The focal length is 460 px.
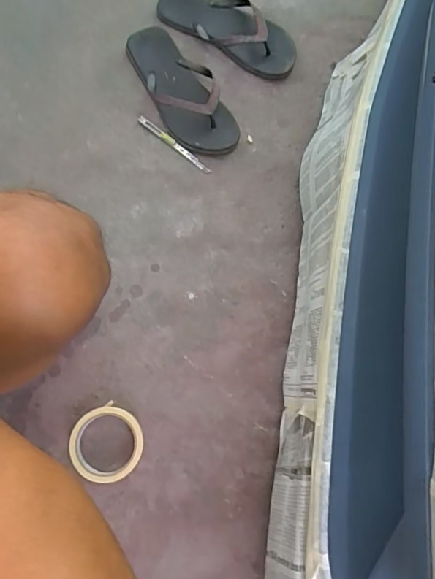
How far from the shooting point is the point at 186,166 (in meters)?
0.75

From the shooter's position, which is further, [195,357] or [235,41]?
[235,41]

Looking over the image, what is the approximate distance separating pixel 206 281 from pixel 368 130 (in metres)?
0.31

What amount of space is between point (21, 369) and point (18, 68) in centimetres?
63.0

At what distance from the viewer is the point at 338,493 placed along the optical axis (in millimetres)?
443

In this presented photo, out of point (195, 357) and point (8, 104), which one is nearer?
point (195, 357)

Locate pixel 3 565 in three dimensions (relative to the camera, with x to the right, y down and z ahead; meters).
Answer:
(-0.096, 0.124, 0.207)

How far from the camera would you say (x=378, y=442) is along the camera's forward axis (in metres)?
0.44

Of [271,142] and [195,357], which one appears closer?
[195,357]

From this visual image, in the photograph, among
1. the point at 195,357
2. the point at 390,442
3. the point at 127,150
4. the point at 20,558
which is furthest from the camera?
the point at 127,150

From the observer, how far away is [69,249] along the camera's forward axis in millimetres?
323

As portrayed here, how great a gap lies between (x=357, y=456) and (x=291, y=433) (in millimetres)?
142

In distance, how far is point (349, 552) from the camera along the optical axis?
42.2 centimetres

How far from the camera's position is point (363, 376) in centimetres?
45.4

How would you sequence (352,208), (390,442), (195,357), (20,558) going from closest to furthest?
1. (20,558)
2. (390,442)
3. (352,208)
4. (195,357)

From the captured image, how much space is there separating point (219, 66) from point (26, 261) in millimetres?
617

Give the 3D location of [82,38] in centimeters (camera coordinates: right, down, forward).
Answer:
(-23.3, -43.6, 77.7)

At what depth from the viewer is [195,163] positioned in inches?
29.35

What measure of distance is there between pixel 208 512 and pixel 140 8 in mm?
842

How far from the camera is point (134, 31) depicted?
2.547ft

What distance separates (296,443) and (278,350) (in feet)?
0.51

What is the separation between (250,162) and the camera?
2.510 feet

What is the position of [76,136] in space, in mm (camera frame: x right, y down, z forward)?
(-234, -254, 748)
